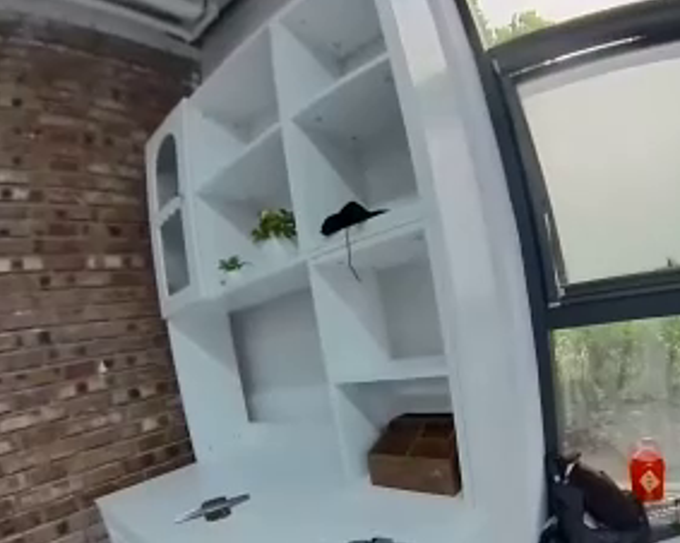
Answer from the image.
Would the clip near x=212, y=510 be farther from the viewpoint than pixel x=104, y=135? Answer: no
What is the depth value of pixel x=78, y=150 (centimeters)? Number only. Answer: 119.0
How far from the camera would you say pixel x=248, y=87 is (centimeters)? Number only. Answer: 108.6
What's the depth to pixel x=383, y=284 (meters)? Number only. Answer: 1.008
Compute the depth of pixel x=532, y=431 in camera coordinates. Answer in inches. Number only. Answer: 31.1
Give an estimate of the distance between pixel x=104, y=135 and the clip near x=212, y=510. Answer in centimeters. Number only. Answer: 135.5
